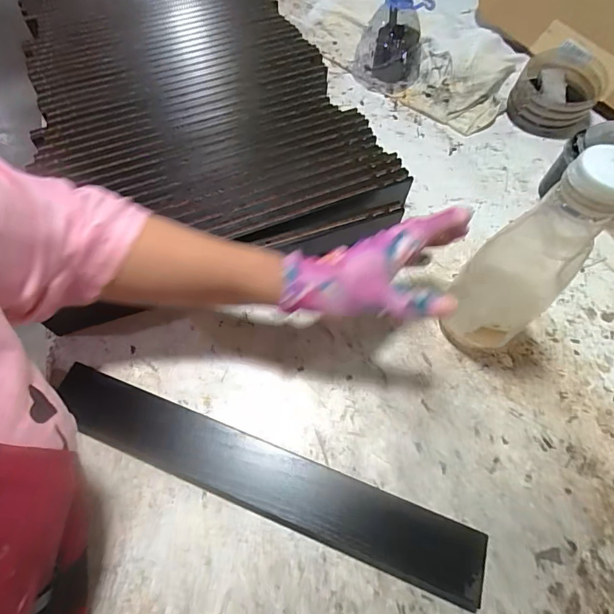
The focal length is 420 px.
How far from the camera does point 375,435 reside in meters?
0.407

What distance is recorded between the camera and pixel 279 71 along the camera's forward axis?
57.4cm

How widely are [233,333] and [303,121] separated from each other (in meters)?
0.291

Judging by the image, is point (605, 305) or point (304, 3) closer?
point (605, 305)

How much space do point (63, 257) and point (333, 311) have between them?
0.204 m

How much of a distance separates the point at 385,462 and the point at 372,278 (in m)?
0.178

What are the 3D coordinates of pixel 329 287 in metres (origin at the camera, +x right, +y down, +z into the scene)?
(0.017, -0.017, 0.326)

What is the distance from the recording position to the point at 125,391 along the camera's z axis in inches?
15.51

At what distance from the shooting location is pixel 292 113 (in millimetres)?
528

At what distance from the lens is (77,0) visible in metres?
0.674

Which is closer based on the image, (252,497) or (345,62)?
(252,497)

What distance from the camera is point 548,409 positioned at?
42.6 cm

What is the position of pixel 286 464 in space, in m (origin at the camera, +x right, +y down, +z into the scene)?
(-0.020, 0.136, 0.381)

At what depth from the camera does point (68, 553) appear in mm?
304

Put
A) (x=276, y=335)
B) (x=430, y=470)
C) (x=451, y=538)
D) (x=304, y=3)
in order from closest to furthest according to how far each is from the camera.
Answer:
(x=451, y=538)
(x=430, y=470)
(x=276, y=335)
(x=304, y=3)

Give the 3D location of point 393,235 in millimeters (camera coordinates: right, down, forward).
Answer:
(71, -62, 349)

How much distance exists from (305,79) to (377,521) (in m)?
0.542

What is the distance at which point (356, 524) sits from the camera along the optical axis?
1.206ft

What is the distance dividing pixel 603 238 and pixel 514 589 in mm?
386

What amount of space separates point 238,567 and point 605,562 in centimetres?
29.6

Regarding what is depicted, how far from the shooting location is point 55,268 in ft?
0.922

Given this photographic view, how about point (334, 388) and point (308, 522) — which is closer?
point (308, 522)

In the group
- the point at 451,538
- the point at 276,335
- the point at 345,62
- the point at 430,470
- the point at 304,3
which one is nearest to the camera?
the point at 451,538
